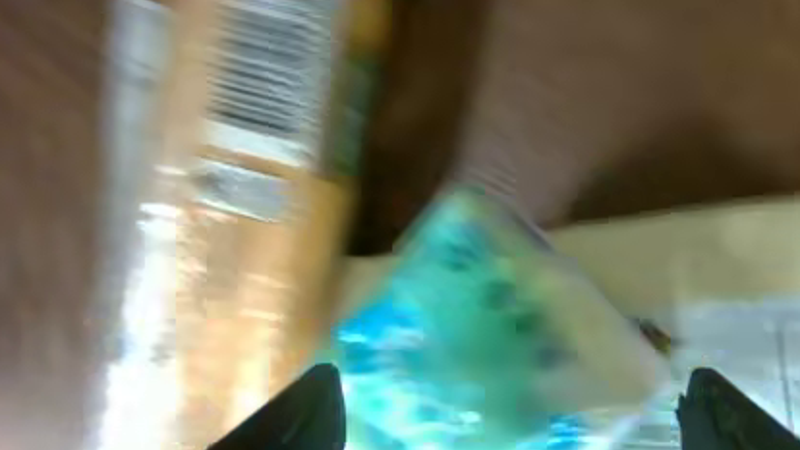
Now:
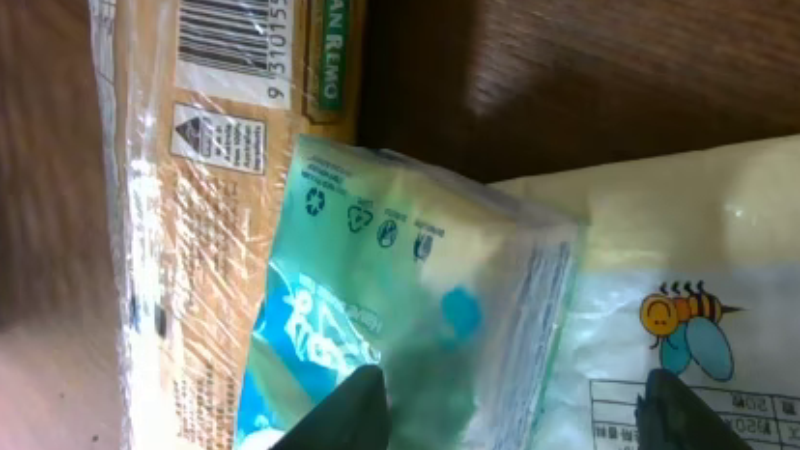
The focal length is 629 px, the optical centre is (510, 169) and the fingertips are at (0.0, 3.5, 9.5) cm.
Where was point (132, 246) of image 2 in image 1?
[128, 285]
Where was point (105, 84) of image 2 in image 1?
[127, 136]
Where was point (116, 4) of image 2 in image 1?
[162, 70]
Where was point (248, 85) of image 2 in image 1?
[272, 146]
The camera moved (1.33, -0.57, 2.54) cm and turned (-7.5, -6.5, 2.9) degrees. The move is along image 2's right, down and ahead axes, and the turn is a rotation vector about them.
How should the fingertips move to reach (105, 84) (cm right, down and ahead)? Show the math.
In image 1: (127, 136)
Lens distortion: small
Corrected for the turn = (127, 136) rotated by (7.5, 6.5, -2.9) degrees = (212, 74)
Shift in x = 212 - 105 = 107 px
Pixels from centre = 212 - 510 = -298 px
Depth = (focal length * move right - pixels from centre * move ahead) / shift = (629 * 1.33 - (-298) * 2.54) / 107 = (836.57 - (-756.92)) / 107 = 1593.49 / 107 = 14.9 cm
Right of the camera = (x - centre x) * depth / focal length = (105 - 510) * 14.9 / 629 = -9.6 cm
Down from the camera = (y - centre y) * depth / focal length = (84 - 169) * 14.9 / 629 = -2.0 cm
Offset = (right, down, depth) - fingertips = (-9.6, -2.0, 14.9) - (0.0, 3.5, 9.5) = (-9.6, -5.5, 5.4) cm
If I closed now, would that point be between the fingertips? no
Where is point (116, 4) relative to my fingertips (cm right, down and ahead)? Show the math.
In image 1: (162, 70)
Lens distortion: small
Corrected for the turn = (162, 70) rotated by (7.5, 6.5, -2.9) degrees = (236, 7)
Shift in x = 236 - 116 = 120 px
Pixels from centre = 236 - 510 = -274 px
Depth = (focal length * move right - pixels from centre * move ahead) / shift = (629 * 1.33 - (-274) * 2.54) / 120 = (836.57 - (-695.96)) / 120 = 1532.53 / 120 = 12.8 cm
Right of the camera = (x - centre x) * depth / focal length = (116 - 510) * 12.8 / 629 = -8.0 cm
Down from the camera = (y - centre y) * depth / focal length = (4 - 169) * 12.8 / 629 = -3.4 cm
Offset = (right, down, depth) - fingertips = (-8.0, -3.4, 12.8) - (0.0, 3.5, 9.5) = (-8.0, -6.9, 3.3) cm
If I closed now, would that point be between the fingertips? no
